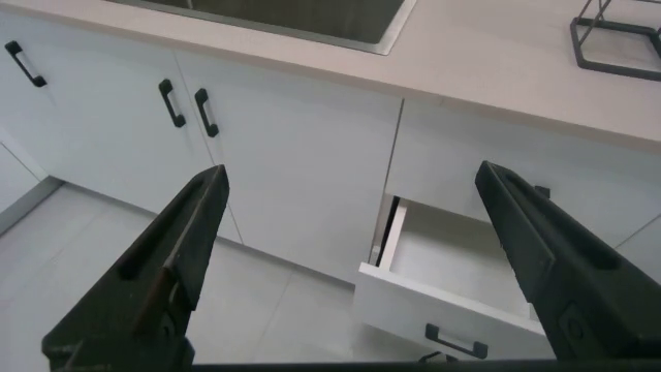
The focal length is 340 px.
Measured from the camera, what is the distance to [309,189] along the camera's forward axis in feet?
2.252

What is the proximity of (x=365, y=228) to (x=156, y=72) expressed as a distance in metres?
0.499

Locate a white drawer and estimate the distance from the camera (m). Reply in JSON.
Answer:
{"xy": [453, 274], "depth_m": 0.705}

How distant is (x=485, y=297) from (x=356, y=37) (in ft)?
1.825

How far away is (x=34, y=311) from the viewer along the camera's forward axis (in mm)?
945

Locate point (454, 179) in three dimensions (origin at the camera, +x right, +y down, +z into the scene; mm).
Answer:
(209, -16, 536)

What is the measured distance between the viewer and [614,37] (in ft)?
1.662

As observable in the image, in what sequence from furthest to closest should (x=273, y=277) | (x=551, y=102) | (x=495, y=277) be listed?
(x=273, y=277) → (x=495, y=277) → (x=551, y=102)

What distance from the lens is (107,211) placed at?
1155 millimetres

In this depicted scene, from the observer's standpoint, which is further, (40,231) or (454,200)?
(40,231)

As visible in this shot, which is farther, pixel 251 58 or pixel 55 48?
pixel 55 48

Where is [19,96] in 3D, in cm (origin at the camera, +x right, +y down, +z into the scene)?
(-75.0, -22.7, 81.8)

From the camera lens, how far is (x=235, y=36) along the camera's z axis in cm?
50.2

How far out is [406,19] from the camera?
56.9 centimetres

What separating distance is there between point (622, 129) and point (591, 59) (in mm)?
156

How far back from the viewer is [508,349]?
547 millimetres

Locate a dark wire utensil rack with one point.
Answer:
(620,43)

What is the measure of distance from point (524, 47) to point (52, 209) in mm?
1437

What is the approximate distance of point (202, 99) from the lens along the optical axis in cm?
57.9
